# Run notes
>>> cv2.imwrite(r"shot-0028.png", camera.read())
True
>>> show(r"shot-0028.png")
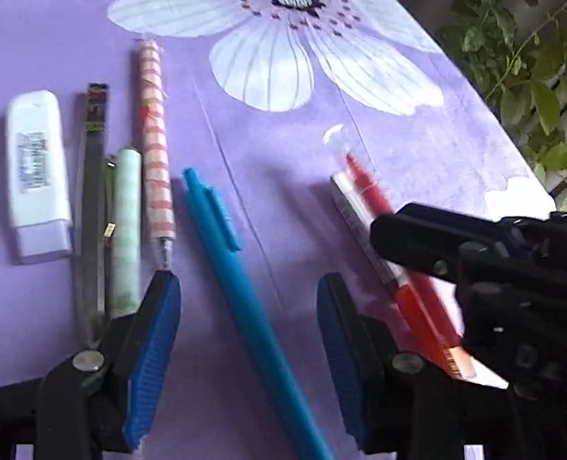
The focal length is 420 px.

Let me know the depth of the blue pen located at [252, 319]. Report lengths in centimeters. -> approx. 14.8 cm
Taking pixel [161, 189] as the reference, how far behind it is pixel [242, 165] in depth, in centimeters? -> approx. 2.6 cm
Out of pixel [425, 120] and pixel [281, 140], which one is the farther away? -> pixel [425, 120]
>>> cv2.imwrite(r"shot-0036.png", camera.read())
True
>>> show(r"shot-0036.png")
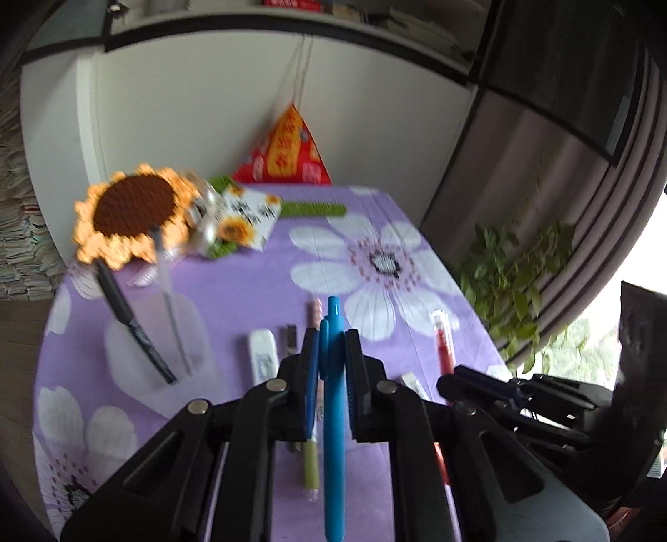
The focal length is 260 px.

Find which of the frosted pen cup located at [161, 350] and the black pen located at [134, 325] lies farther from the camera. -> the frosted pen cup
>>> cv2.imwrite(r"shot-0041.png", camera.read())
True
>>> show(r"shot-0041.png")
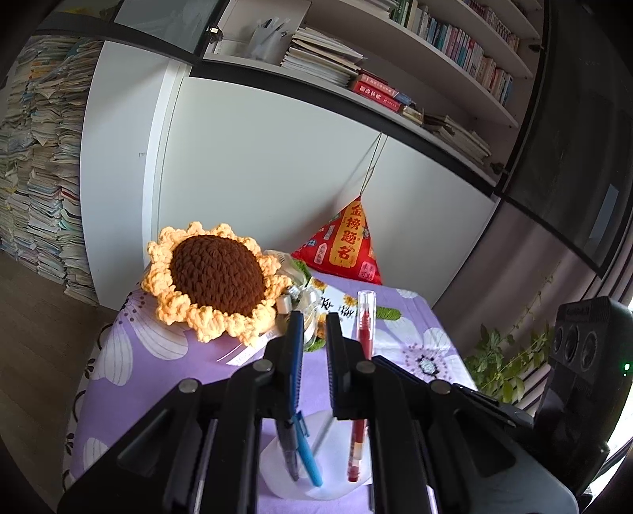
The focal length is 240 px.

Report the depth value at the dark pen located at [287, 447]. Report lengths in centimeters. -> approx. 9.8 cm
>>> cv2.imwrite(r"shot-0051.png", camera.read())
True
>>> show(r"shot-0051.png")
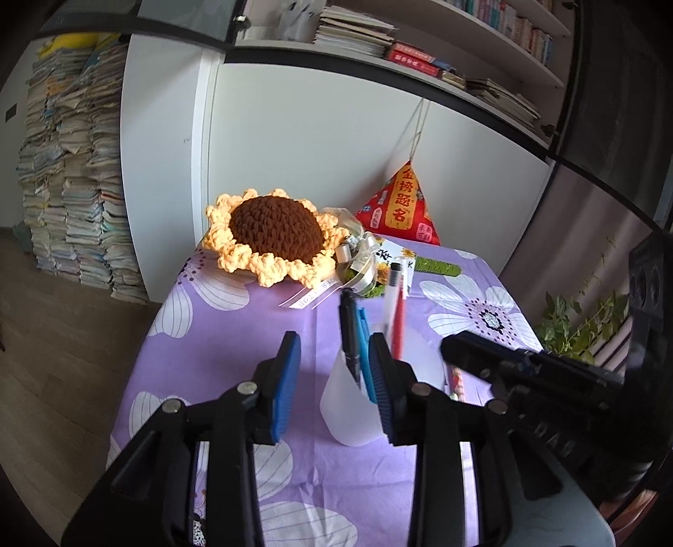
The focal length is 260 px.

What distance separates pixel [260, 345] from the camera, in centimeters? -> approx. 25.3 cm
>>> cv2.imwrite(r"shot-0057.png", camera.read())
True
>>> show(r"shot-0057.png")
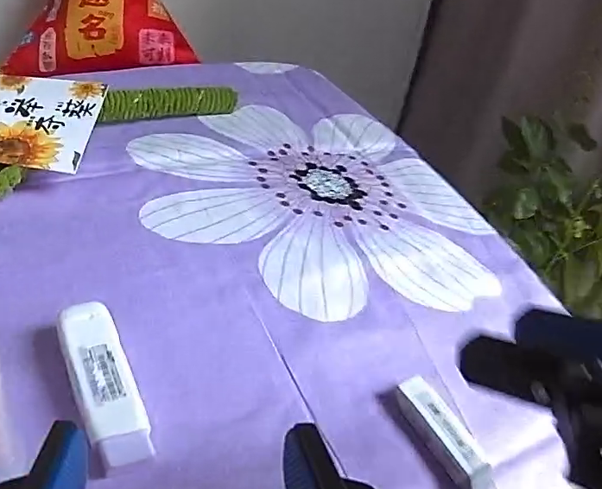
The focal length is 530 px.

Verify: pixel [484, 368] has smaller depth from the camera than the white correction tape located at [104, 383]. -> yes
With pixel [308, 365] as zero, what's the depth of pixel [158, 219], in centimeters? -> approx. 5.7 cm
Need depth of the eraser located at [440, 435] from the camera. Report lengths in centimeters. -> approx. 21.6 cm
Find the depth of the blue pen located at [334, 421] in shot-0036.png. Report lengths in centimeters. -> approx. 10.4 cm
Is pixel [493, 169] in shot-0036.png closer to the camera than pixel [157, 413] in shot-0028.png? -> no
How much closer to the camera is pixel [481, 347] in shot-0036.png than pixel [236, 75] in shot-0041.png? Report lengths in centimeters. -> 12.6 cm
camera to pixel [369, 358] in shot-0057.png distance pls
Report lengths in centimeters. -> approx. 25.5 cm
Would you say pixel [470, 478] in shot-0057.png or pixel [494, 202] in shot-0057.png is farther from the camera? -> pixel [494, 202] in shot-0057.png
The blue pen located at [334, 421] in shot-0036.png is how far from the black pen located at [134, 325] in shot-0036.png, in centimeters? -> approx. 13.5 cm
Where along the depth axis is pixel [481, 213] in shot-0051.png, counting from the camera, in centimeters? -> approx. 71.7 cm
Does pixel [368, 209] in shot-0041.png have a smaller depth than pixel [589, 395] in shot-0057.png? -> no
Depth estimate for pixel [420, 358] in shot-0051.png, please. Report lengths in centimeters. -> approx. 17.2 cm
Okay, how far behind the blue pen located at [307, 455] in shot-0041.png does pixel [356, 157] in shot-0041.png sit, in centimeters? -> approx. 46.4 cm
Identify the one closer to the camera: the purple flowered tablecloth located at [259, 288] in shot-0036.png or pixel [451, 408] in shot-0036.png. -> pixel [451, 408] in shot-0036.png
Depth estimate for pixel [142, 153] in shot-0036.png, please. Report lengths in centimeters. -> approx. 44.2 cm
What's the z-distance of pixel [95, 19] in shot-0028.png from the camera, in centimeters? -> approx. 20.7 cm
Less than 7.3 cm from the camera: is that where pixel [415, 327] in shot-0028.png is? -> no
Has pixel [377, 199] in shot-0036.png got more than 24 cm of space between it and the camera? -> yes
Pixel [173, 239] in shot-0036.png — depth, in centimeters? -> approx. 26.7 cm
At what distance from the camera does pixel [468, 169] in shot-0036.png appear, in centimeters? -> approx. 74.9 cm
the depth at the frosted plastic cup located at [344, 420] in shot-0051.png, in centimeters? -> approx. 17.1 cm
